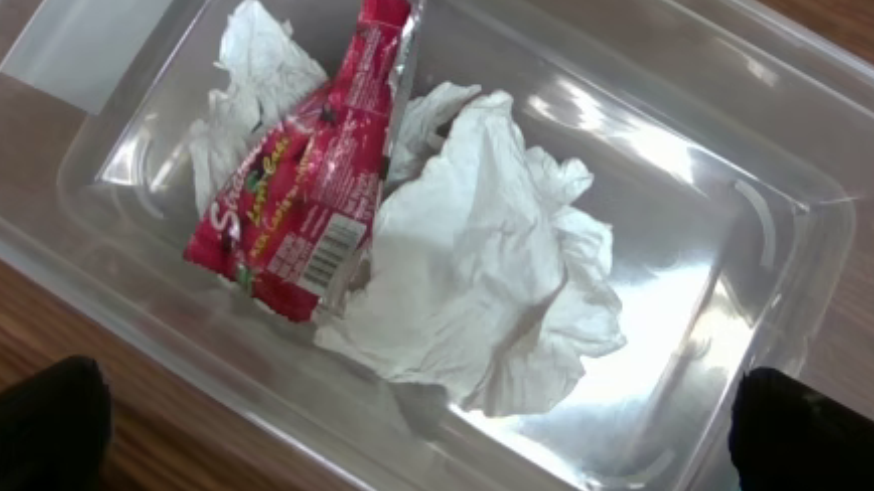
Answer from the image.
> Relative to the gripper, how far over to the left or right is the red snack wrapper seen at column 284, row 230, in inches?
Close to 2.2 in to the left.
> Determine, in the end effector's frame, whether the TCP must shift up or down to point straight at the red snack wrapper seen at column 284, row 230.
Move down.
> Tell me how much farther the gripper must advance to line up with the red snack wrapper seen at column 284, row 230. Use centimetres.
It's 15.4 cm.
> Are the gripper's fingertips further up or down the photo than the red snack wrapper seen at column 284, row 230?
The gripper's fingertips are further down in the photo.
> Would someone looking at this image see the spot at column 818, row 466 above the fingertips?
No.
